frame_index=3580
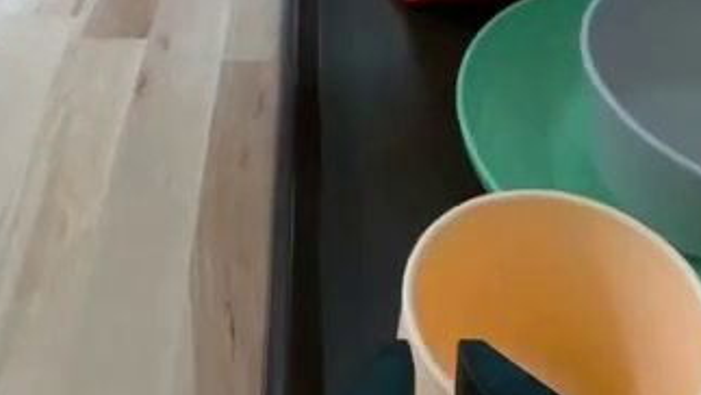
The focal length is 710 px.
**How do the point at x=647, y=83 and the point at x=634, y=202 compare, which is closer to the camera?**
point at x=634, y=202

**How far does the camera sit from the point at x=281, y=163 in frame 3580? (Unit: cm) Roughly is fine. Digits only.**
33

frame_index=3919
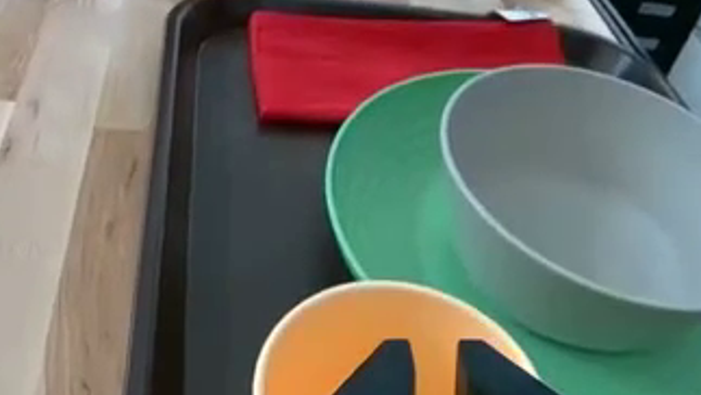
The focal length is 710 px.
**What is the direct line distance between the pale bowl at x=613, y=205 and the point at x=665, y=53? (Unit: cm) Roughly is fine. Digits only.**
57

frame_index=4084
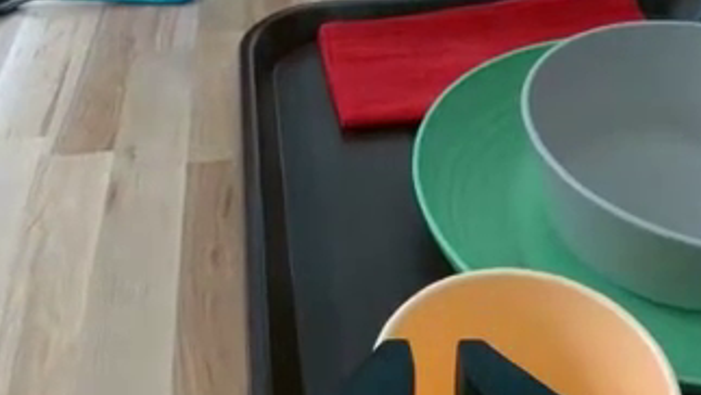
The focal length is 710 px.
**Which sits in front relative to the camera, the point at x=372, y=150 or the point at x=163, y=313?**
point at x=163, y=313

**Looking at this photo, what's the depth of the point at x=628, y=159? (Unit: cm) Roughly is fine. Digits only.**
38

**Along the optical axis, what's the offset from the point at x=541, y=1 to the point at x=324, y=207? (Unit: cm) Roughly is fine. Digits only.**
-14

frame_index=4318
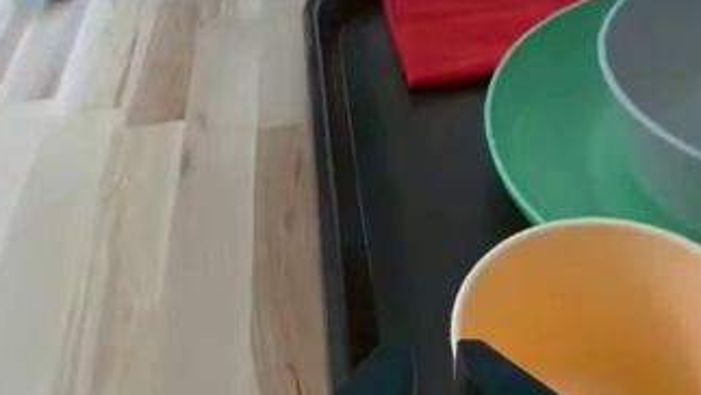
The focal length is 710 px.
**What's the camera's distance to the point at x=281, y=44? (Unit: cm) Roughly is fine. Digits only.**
49

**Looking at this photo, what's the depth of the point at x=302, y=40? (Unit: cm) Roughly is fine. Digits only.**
49

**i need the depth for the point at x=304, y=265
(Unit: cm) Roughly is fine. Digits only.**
34

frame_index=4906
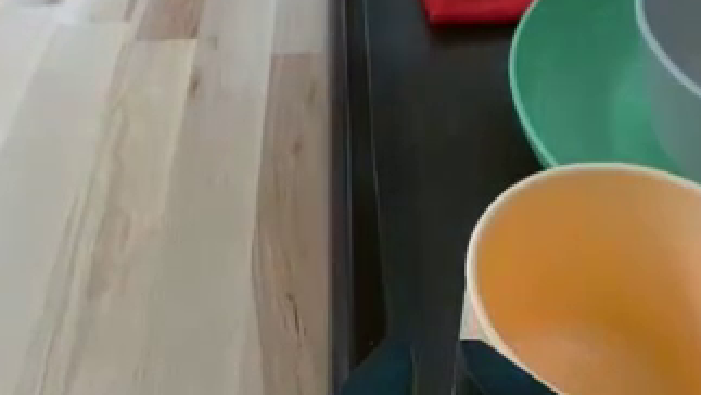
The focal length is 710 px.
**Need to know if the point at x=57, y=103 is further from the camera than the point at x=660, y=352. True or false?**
True

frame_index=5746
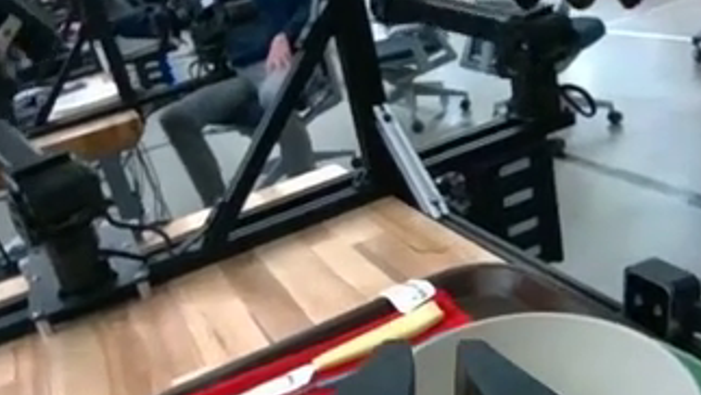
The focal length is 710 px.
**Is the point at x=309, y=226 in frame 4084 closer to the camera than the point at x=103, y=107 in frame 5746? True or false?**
True

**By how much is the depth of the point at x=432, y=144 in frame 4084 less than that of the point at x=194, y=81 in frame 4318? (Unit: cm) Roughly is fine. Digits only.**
11

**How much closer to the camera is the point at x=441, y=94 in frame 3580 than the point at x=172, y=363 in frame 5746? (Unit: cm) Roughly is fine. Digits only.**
23

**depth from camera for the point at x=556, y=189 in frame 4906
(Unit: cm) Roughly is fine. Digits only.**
21

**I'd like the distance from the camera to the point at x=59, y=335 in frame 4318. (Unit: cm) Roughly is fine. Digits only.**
33

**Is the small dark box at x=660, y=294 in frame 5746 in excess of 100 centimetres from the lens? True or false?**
False

